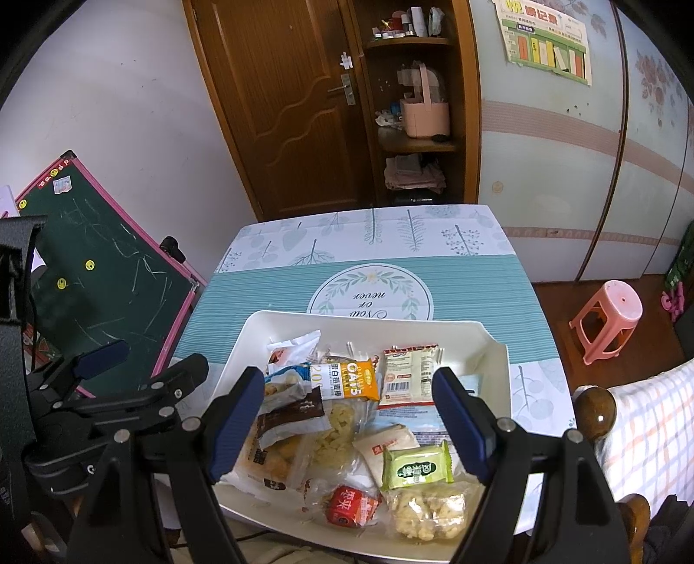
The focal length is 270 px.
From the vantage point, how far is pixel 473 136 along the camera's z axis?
2.240ft

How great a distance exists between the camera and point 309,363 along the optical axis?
0.277 metres

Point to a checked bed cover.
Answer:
(651, 434)

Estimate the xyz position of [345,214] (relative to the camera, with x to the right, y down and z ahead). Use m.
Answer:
(-0.005, -0.206, 0.627)

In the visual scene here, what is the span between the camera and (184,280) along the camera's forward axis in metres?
0.728

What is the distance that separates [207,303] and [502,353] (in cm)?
52.7

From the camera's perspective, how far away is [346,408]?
0.290 metres

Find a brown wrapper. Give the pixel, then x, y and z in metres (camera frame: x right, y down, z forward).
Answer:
(291, 417), at (-0.055, 0.115, 0.236)

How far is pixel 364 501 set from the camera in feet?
0.691

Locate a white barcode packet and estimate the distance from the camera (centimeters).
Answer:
[408, 373], 28.6 centimeters

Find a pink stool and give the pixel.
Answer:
(607, 321)

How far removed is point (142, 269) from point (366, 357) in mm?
695

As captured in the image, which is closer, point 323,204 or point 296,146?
point 296,146

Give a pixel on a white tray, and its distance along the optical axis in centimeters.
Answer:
[367, 323], 30.0 centimeters

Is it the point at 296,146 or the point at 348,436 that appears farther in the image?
the point at 296,146

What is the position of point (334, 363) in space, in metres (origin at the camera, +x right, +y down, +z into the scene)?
(-0.015, 0.074, 0.295)

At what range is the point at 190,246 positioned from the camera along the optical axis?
112.3cm

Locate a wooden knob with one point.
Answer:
[597,410]

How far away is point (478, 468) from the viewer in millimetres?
64

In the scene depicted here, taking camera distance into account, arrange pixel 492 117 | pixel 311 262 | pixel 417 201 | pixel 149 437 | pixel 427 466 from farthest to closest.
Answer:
pixel 417 201 → pixel 492 117 → pixel 311 262 → pixel 427 466 → pixel 149 437

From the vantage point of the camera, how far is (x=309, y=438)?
23.6 cm

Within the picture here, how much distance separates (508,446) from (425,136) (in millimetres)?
1071

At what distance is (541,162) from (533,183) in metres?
0.097
